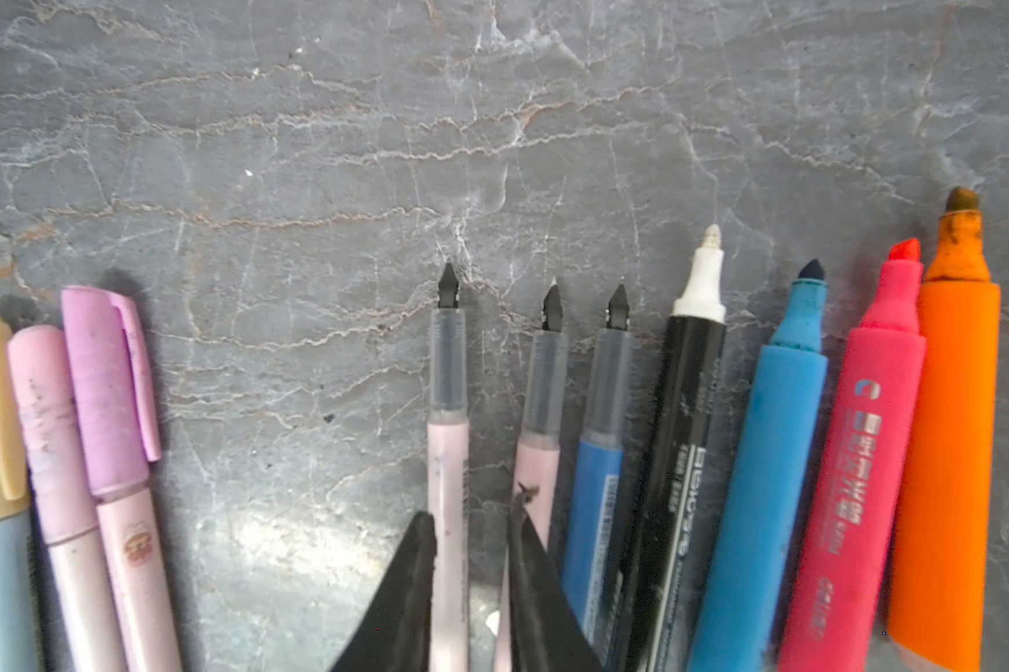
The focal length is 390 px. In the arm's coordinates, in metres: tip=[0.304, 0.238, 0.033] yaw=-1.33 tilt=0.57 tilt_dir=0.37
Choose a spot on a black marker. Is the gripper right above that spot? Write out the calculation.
Black marker: pixel (680, 447)
Where the gripper would land: (468, 508)
Error right in the image ≈ 0.056 m
Error up in the image ≈ 0.018 m
Image right, in the arm's axes = (cos(yaw), sin(yaw)) = (cos(-1.33), sin(-1.33)) = (0.238, -0.971)
Image up, in the arm's axes = (-sin(yaw), cos(yaw)) = (0.971, 0.238)
Move = error right × image right + error up × image up = 0.056 × (0.238, -0.971) + 0.018 × (0.971, 0.238) = (0.031, -0.050) m
Goal = tip + move = (0.304, 0.238) + (0.031, -0.050) = (0.335, 0.188) m
Length of the move = √(0.031² + (-0.050)²) = 0.059 m
Lined up (within 0.02 m)? 0.059 ≥ 0.02, so no
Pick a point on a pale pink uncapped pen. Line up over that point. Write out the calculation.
Pale pink uncapped pen: pixel (448, 435)
Where the gripper would land: (468, 508)
Error right in the image ≈ -0.006 m
Error up in the image ≈ 0.019 m
Image right, in the arm's axes = (cos(yaw), sin(yaw)) = (cos(-1.33), sin(-1.33)) = (0.238, -0.971)
Image up, in the arm's axes = (-sin(yaw), cos(yaw)) = (0.971, 0.238)
Move = error right × image right + error up × image up = -0.006 × (0.238, -0.971) + 0.019 × (0.971, 0.238) = (0.017, 0.010) m
Goal = tip + move = (0.304, 0.238) + (0.017, 0.010) = (0.321, 0.248) m
Length of the move = √(0.017² + 0.010²) = 0.01972 m
Lined up already (within 0.02 m)? 0.01972 < 0.02, so yes
